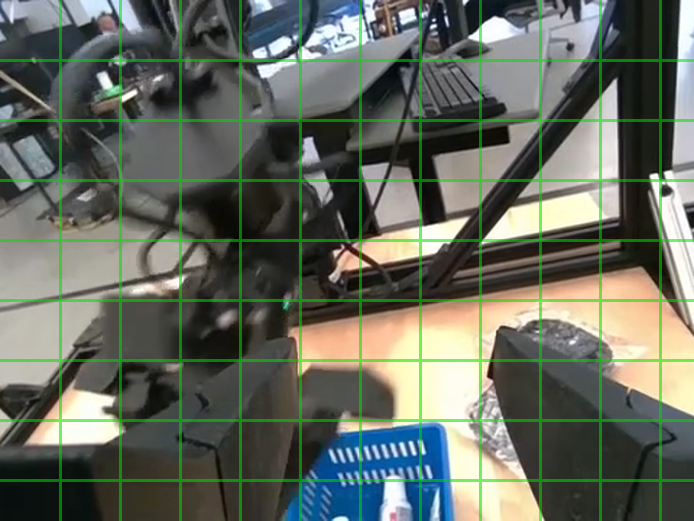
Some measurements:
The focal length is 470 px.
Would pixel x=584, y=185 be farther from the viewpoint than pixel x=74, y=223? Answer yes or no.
No
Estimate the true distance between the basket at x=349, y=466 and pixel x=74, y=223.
About 4.68 meters
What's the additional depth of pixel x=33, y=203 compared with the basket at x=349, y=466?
About 4.82 meters
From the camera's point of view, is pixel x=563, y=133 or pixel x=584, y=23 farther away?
Pixel x=584, y=23
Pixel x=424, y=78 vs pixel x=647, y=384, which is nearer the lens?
Pixel x=647, y=384
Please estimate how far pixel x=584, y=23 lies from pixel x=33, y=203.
About 5.65 meters
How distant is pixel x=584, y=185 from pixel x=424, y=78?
About 1.46 meters
